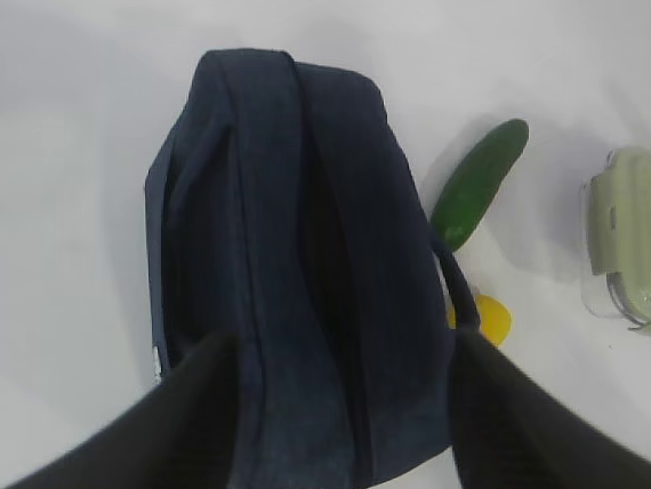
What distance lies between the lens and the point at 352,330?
0.834ft

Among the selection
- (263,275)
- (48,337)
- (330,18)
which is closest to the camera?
(263,275)

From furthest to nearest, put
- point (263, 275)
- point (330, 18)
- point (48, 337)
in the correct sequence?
point (330, 18) > point (48, 337) > point (263, 275)

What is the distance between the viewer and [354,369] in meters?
0.25

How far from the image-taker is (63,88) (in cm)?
40.7

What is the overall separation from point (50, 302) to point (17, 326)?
0.02 metres

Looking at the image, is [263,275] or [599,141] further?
[599,141]

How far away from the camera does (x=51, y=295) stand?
1.217 ft

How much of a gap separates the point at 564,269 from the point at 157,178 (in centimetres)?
37.4

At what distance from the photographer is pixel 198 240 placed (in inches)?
10.99

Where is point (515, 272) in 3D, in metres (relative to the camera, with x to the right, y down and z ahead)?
(0.170, 0.025, 0.503)

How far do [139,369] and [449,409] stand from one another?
0.992 ft

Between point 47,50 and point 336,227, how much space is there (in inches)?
11.34

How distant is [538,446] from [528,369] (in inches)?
17.24

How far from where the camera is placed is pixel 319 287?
25.8 cm

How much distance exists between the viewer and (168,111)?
0.43 m

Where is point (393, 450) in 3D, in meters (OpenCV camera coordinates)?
(0.030, 0.090, 0.250)

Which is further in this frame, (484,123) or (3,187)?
(484,123)

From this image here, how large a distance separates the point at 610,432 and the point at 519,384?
1.563 ft

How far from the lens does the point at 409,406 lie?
0.25 metres

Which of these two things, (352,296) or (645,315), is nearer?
(352,296)

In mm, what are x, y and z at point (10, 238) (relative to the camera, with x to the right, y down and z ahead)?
(-204, -4, 371)

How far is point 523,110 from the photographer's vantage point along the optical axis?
1.828 ft
